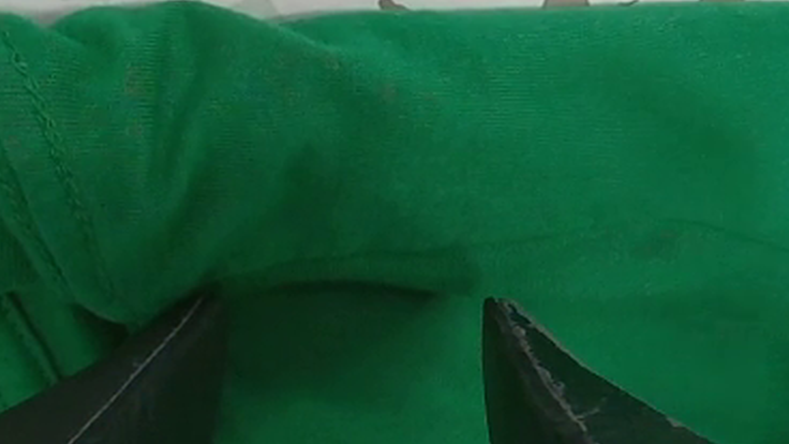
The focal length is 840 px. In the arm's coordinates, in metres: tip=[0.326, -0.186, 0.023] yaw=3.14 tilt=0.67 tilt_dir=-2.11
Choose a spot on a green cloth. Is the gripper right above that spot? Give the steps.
Green cloth: at (783, 213)
Going straight down, the gripper lands at: (332, 294)
Gap right in the picture ≈ 0.110 m
Gap up in the picture ≈ 0.002 m
Picture right, in the arm's axes = (cos(yaw), sin(yaw)) = (cos(3.14), sin(3.14)) = (-1.000, 0.002)
Picture up, in the arm's axes = (-sin(yaw), cos(yaw)) = (-0.002, -1.000)
Move = gap right * picture right + gap up * picture up = 0.110 * (-1.000, 0.002) + 0.002 * (-0.002, -1.000) = (-0.110, -0.002) m
Target = tip + move = (0.326, -0.186) + (-0.110, -0.002) = (0.216, -0.188) m
Distance to move = sqrt((-0.110)^2 + (-0.002)^2) = 0.110 m
Lined up (within 0.02 m)? 0.110 >= 0.02, so no
